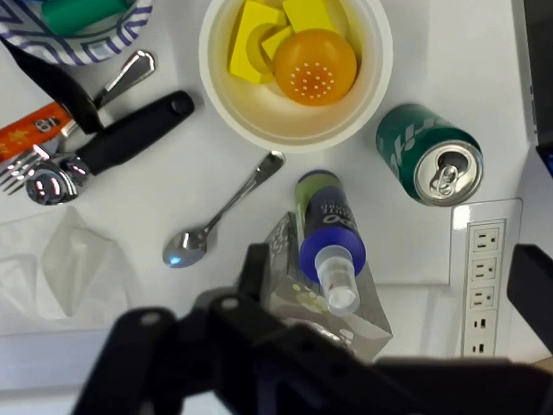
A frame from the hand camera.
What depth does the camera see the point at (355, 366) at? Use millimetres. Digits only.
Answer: 85
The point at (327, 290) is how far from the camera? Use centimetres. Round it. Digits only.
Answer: 28
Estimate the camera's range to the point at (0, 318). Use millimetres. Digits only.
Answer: 530
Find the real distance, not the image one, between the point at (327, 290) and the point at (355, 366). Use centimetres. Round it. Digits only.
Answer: 20
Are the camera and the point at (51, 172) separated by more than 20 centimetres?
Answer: Yes.
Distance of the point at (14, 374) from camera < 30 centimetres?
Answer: No.
